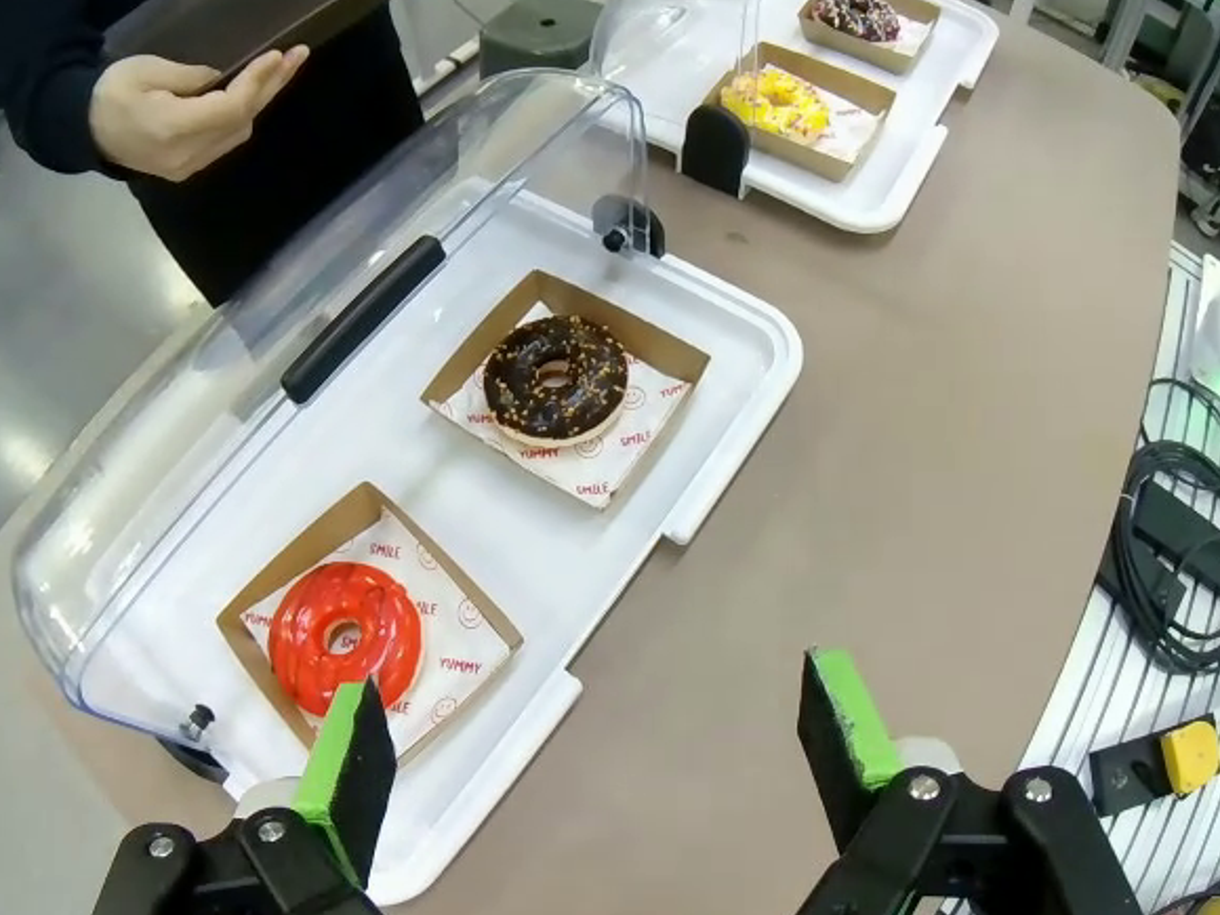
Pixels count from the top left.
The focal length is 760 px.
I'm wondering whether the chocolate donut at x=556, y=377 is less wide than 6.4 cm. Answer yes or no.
No.

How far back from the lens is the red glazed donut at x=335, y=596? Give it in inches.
About 16.5 in.

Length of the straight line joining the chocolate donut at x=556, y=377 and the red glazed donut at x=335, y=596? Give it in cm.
About 19.5 cm.

